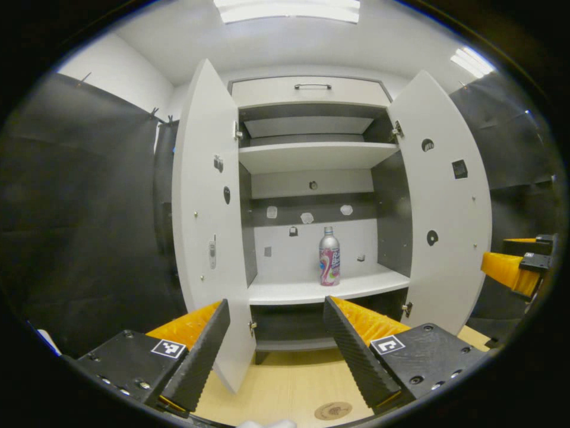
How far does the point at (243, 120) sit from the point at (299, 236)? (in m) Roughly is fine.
Around 0.51 meters.

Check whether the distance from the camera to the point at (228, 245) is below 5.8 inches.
No

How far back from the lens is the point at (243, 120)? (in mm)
About 526 millimeters from the camera.

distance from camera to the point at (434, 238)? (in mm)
340 millimeters, roughly.

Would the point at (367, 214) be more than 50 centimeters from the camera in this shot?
Yes

